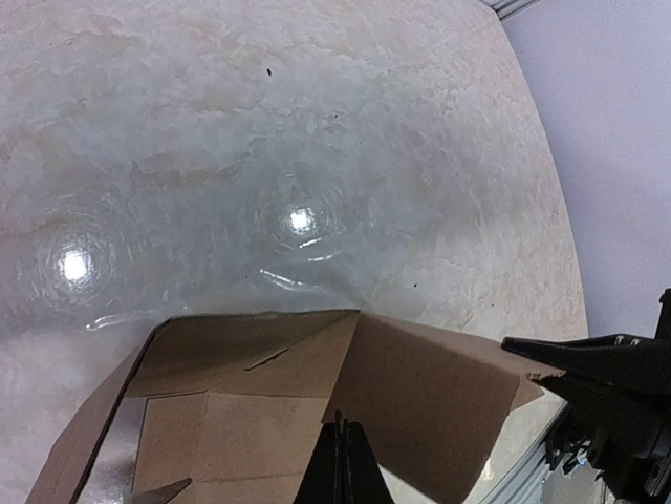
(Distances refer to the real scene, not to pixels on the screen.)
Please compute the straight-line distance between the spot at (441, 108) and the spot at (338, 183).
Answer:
0.189 m
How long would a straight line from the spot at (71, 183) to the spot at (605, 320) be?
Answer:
0.823 m
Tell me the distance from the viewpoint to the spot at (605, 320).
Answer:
0.593 m
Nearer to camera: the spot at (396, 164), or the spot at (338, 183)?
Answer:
the spot at (338, 183)
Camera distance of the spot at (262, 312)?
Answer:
0.231 m
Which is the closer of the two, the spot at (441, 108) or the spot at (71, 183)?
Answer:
the spot at (71, 183)
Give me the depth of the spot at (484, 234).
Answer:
0.388 m
